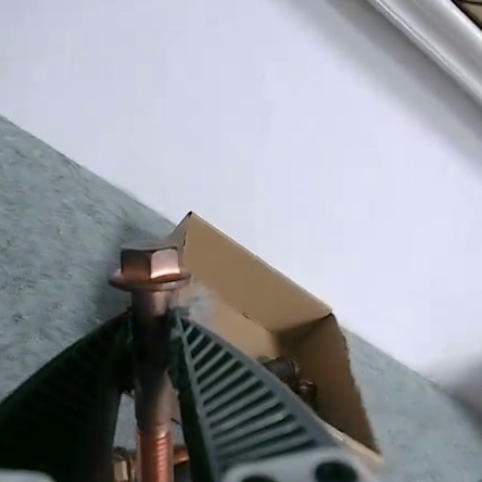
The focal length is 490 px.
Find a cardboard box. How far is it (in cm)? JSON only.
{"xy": [259, 309], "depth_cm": 40.6}
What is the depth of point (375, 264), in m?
0.487
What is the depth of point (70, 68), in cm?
39.7
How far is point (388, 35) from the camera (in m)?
0.372
